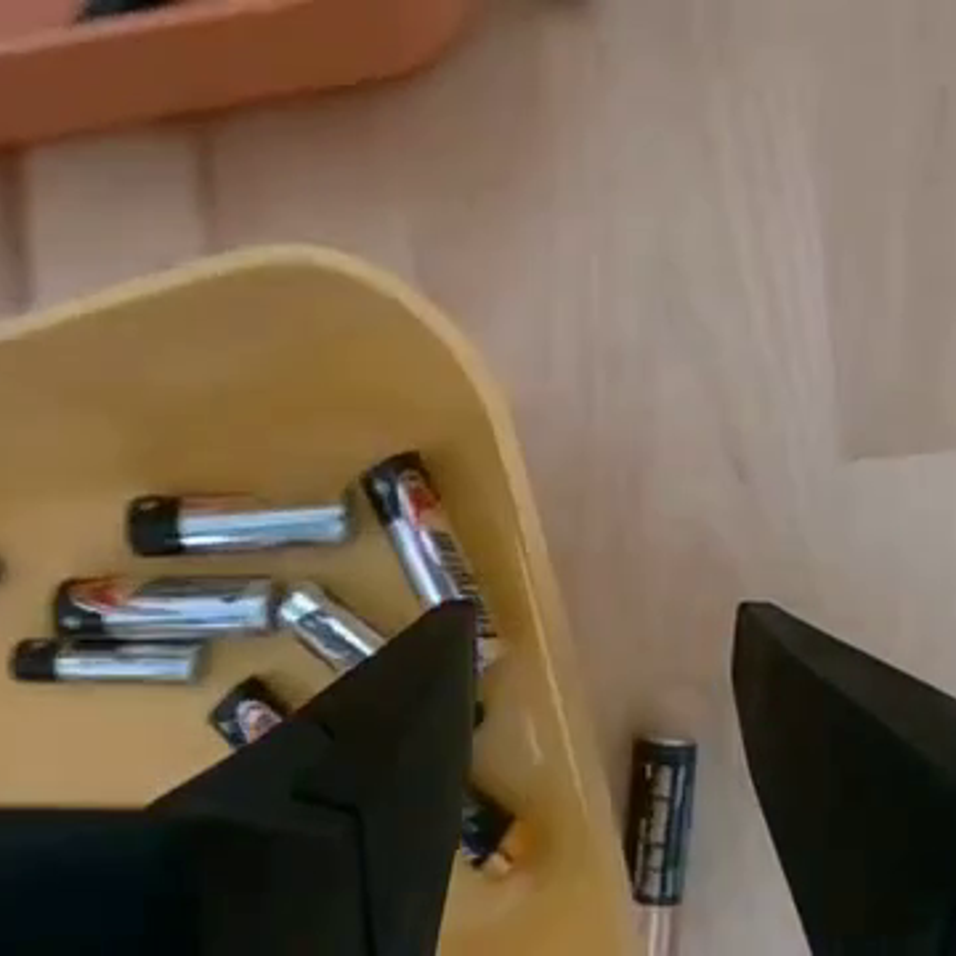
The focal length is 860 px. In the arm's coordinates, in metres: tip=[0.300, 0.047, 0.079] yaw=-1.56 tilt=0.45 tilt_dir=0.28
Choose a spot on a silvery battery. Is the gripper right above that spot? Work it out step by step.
Silvery battery: pixel (216, 606)
Spot straight below the gripper: (628, 591)
Gap right in the image ≈ -0.089 m
Gap up in the image ≈ -0.003 m
Image right, in the arm's axes = (cos(yaw), sin(yaw)) = (cos(-1.56), sin(-1.56)) = (0.011, -1.000)
Image up, in the arm's axes = (-sin(yaw), cos(yaw)) = (1.000, 0.011)
Move = gap right × image right + gap up × image up = -0.089 × (0.011, -1.000) + (-0.003) × (1.000, 0.011) = (-0.004, 0.089) m
New position = tip + move = (0.300, 0.047) + (-0.004, 0.089) = (0.296, 0.136) m
Distance to move = √((-0.004)² + 0.089²) = 0.089 m
Lined up (within 0.02 m)? 0.089 ≥ 0.02, so no
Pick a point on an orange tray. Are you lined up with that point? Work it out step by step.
Orange tray: pixel (3, 78)
Spot straight below the gripper: (628, 591)
Gap right in the image ≈ -0.119 m
Gap up in the image ≈ 0.099 m
Image right, in the arm's axes = (cos(yaw), sin(yaw)) = (cos(-1.56), sin(-1.56)) = (0.011, -1.000)
Image up, in the arm's axes = (-sin(yaw), cos(yaw)) = (1.000, 0.011)
Move = gap right × image right + gap up × image up = -0.119 × (0.011, -1.000) + 0.099 × (1.000, 0.011) = (0.098, 0.120) m
New position = tip + move = (0.300, 0.047) + (0.098, 0.120) = (0.398, 0.167) m
Distance to move = √(0.098² + 0.120²) = 0.155 m
Lined up (within 0.02 m)? 0.155 ≥ 0.02, so no
